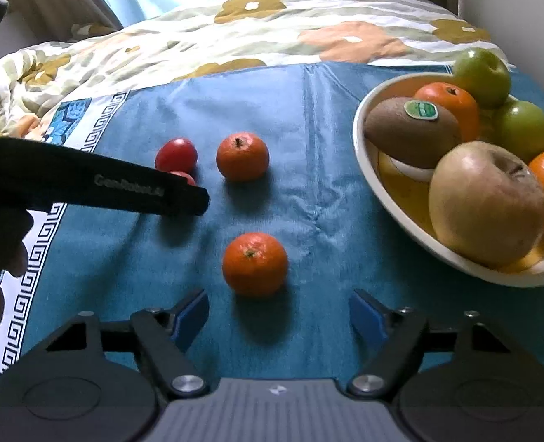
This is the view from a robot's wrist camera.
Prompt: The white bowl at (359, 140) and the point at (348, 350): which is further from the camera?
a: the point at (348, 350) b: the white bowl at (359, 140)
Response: b

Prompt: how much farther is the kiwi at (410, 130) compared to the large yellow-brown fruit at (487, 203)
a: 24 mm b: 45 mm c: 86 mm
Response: b

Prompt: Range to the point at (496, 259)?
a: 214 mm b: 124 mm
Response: b

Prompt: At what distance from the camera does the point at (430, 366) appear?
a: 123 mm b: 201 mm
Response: a

